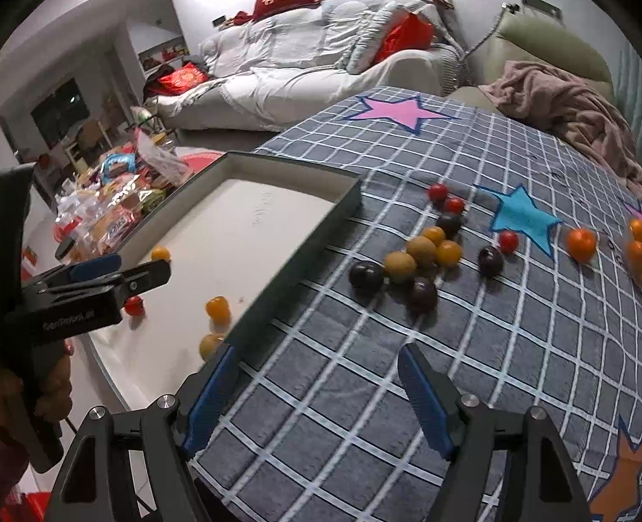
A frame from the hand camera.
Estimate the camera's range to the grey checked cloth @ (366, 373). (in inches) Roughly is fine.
The grey checked cloth @ (366, 373) sits about 7 inches away.

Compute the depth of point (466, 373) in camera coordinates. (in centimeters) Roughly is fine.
Looks like 15 centimeters.

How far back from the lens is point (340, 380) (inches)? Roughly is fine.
About 6 inches.

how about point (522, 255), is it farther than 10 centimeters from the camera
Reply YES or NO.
YES

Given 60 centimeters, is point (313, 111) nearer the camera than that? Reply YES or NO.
NO

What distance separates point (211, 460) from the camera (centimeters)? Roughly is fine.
It's about 13 centimeters away.

